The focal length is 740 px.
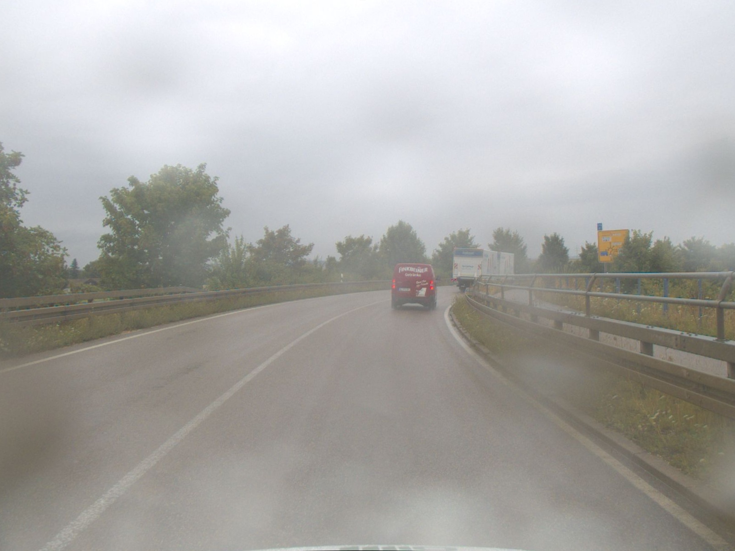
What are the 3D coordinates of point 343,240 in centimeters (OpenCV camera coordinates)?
(-217, -305, 6850)

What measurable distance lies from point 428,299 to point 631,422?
23.8 m

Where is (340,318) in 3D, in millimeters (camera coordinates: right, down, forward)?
(-890, 1357, 24306)

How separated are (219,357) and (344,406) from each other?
16.2 feet

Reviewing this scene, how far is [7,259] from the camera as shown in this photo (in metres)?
17.1

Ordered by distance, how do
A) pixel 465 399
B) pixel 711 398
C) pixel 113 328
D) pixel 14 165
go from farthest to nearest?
pixel 14 165 > pixel 113 328 > pixel 465 399 > pixel 711 398

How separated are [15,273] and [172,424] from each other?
1158 centimetres

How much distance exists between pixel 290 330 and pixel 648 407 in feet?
41.0

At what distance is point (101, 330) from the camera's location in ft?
52.5

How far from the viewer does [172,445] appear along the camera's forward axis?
651cm

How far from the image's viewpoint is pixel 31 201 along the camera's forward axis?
735 inches

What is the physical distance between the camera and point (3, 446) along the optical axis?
21.1 feet

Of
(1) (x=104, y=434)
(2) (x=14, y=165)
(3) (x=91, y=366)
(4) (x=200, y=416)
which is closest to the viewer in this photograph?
(1) (x=104, y=434)

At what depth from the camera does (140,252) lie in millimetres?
31561

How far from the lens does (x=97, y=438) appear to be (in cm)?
671

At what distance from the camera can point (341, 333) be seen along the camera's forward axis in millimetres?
18995

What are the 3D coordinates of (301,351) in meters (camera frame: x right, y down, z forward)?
(-1.27, 1.39, 14.24)

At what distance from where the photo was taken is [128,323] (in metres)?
18.1

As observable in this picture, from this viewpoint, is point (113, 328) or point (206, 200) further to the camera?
point (206, 200)

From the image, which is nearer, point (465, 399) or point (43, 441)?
point (43, 441)

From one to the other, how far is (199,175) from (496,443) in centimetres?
2880

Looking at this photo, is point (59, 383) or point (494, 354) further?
point (494, 354)

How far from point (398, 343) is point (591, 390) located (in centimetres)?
838
